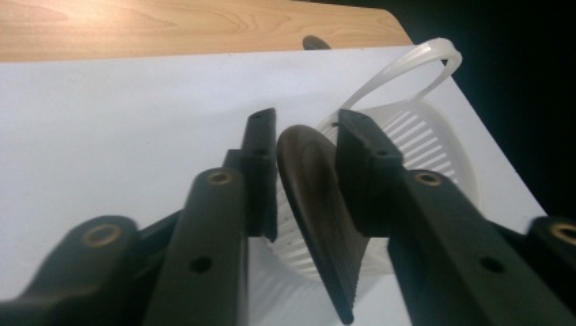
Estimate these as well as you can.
depth of the slotted basket located at (425, 139)
Roughly is fine. Spell it out.

twenty-two centimetres

Where along the depth axis is the spot at (80, 83), counting from the camera? Roughly is fine. Spell it out.

nineteen centimetres

Which has more distance from the camera: the spot at (556, 260) or the spot at (481, 132)?

the spot at (481, 132)

